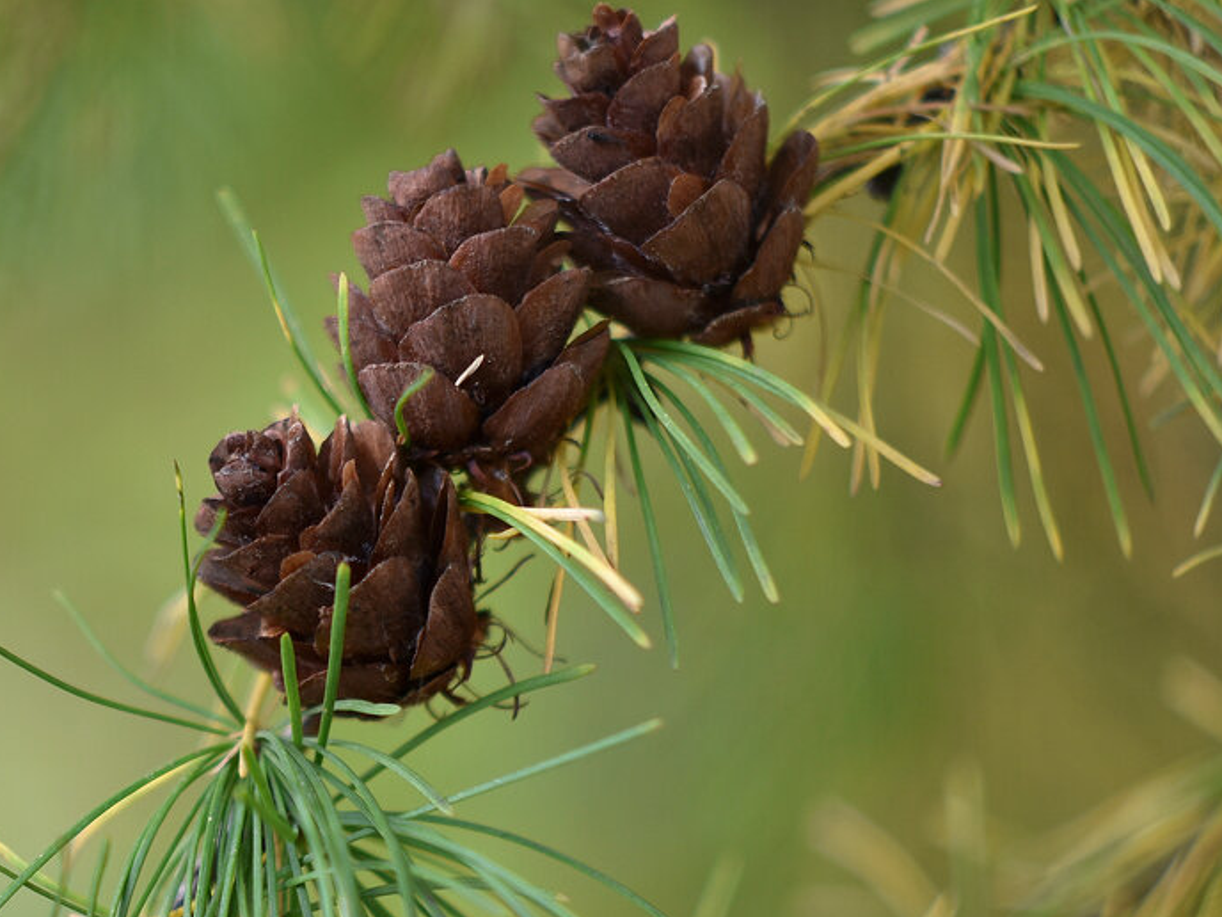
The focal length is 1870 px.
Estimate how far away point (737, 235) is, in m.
0.148
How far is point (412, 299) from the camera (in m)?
0.142
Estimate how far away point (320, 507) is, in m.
0.139
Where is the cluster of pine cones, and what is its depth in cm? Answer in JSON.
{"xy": [498, 352], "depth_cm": 14.0}
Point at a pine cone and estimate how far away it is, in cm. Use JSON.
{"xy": [471, 322], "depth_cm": 14.0}
